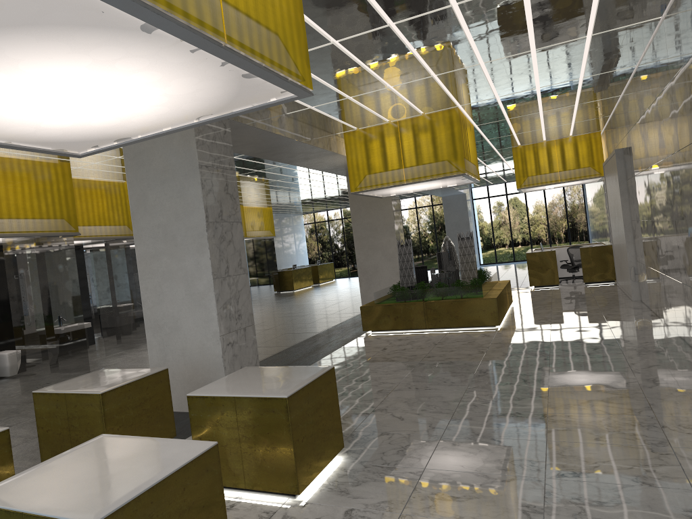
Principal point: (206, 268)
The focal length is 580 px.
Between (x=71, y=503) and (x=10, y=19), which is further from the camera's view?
(x=71, y=503)

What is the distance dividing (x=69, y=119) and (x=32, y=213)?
988 centimetres

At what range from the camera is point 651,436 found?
6771mm

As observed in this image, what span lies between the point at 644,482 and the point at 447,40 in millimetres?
7205

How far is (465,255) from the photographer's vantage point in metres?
17.8

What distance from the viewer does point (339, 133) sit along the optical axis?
1659 cm

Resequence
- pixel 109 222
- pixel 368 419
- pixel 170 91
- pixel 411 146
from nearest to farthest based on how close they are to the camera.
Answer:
pixel 170 91
pixel 368 419
pixel 411 146
pixel 109 222

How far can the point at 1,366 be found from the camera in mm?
16561

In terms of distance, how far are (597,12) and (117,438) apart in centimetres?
995

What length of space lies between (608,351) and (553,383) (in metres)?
2.77

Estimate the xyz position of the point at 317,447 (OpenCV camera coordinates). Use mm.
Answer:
(1285, 2062, 6652)

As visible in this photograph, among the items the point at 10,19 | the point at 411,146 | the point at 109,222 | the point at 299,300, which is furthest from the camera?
the point at 299,300

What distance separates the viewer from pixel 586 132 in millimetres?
22303

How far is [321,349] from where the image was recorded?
605 inches

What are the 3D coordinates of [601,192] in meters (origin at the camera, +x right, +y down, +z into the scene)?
(17.95, -3.41, 26.14)

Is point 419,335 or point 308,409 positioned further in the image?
point 419,335

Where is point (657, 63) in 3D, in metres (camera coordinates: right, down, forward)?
(8.46, -3.83, 10.78)

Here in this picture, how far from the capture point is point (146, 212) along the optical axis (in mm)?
10675

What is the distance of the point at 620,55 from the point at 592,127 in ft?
35.2

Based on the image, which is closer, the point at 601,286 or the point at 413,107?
the point at 413,107

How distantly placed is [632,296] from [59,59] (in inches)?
758

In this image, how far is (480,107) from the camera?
50.3 ft

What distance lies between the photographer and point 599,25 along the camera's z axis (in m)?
9.91
